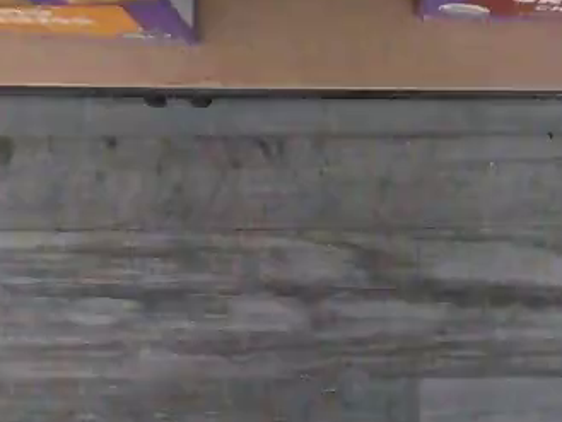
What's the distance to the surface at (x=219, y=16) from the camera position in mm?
452 mm
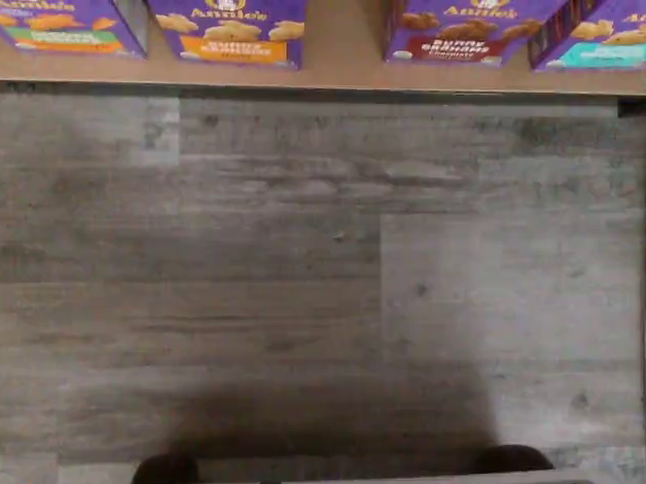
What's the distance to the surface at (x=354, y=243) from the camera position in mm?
773 mm
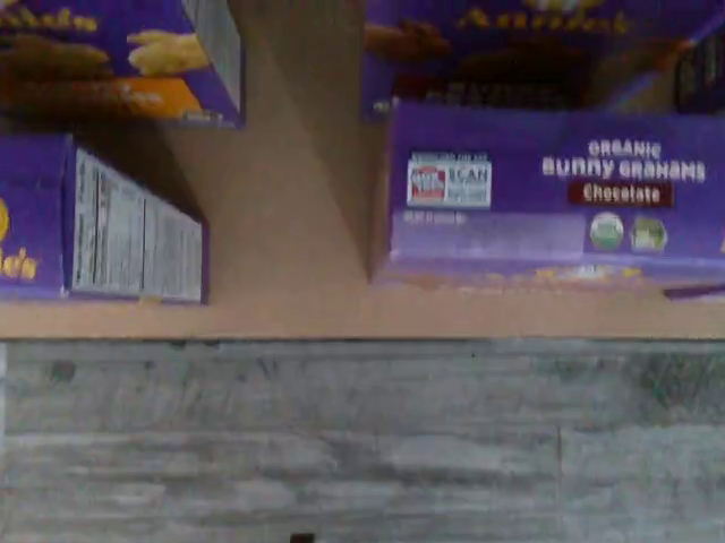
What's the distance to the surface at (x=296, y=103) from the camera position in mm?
402 mm
